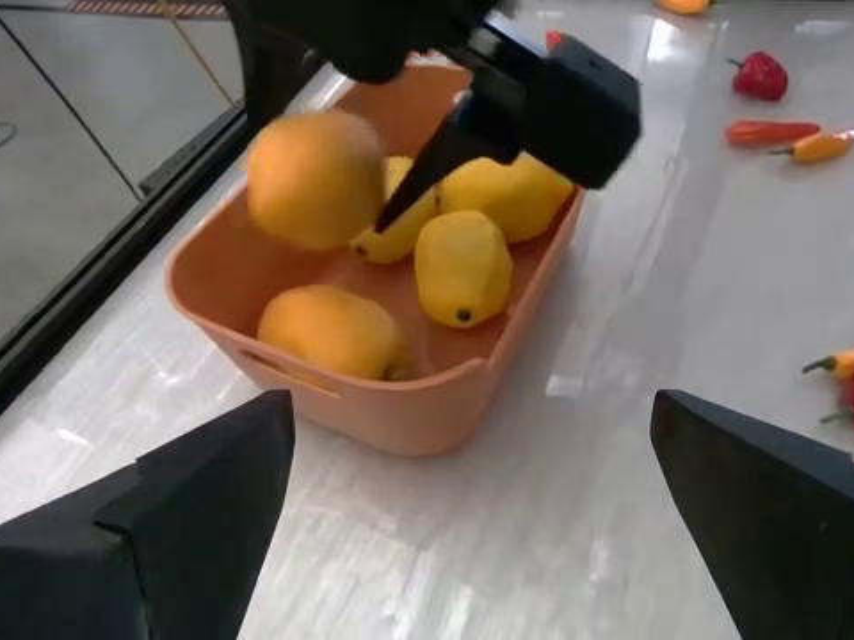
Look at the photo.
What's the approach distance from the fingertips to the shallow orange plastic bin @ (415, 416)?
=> 9.2 cm
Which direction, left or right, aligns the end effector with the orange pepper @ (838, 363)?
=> Right
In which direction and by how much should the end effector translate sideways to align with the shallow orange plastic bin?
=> 1.3 cm to the left
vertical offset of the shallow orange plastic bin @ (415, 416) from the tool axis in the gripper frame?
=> 4.9 cm down
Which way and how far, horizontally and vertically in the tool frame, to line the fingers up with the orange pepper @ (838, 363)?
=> 17.2 cm to the right, 4.6 cm down
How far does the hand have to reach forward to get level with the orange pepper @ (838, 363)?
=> 13.3 cm
